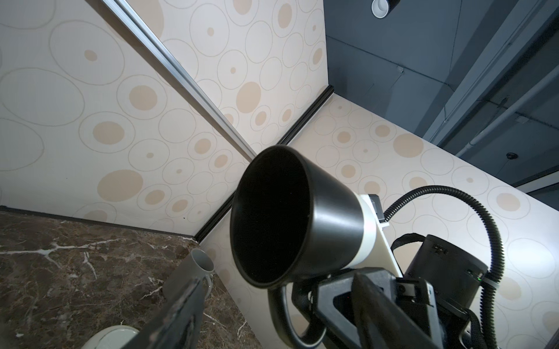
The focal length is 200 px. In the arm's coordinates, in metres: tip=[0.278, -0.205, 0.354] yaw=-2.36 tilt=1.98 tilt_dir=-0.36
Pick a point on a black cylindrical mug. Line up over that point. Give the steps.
Black cylindrical mug: at (317, 233)
Where the gripper would land: (275, 287)
Error right in the picture ≈ -0.002 m
Error up in the picture ≈ -0.004 m
Picture right, in the arm's axes = (cos(yaw), sin(yaw)) = (cos(-2.36), sin(-2.36)) = (-0.710, -0.704)
Picture up, in the arm's axes = (-sin(yaw), cos(yaw)) = (0.704, -0.710)
Move = error right * picture right + error up * picture up = -0.002 * (-0.710, -0.704) + (-0.004) * (0.704, -0.710) = (-0.001, 0.004) m
Target = tip + move = (0.278, -0.205) + (-0.001, 0.004) = (0.277, -0.201) m
Length of the move = sqrt((-0.001)^2 + 0.004^2) = 0.004 m
Lined up before moving (within 0.02 m)? 0.004 < 0.02, so yes
